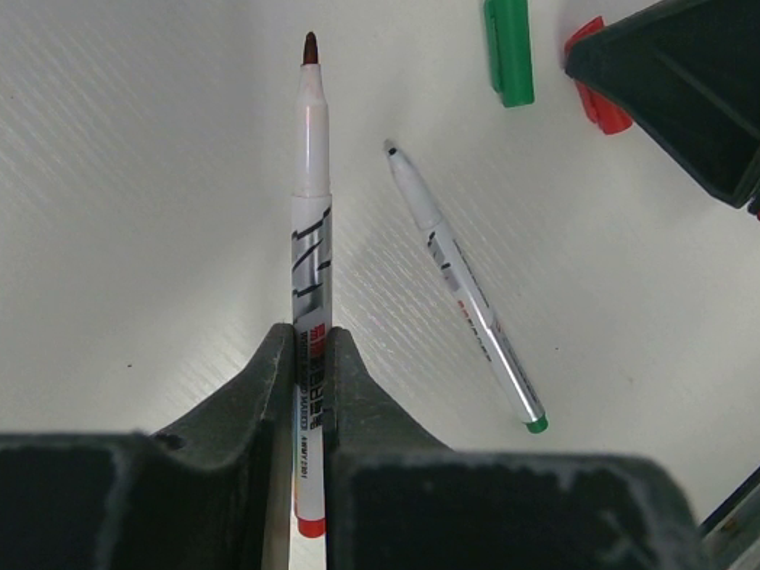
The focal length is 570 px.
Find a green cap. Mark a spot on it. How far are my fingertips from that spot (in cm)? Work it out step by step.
Where the fingertips would meet: at (344, 342), depth ≈ 14.9 cm
Green cap: at (506, 6), depth ≈ 19.2 cm
Forward = object depth - fingertip depth = 19.2 - 14.9 = 4.3 cm
Right of the fingertips ≈ 5.6 cm
Down from the fingertips ≈ -10.9 cm
Total distance = √(forward² + right² + down²) = √(4.3² + 5.6² + (-10.9)²) = 13.0 cm
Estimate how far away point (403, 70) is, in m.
0.20
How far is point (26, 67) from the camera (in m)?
0.17
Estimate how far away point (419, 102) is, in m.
0.20
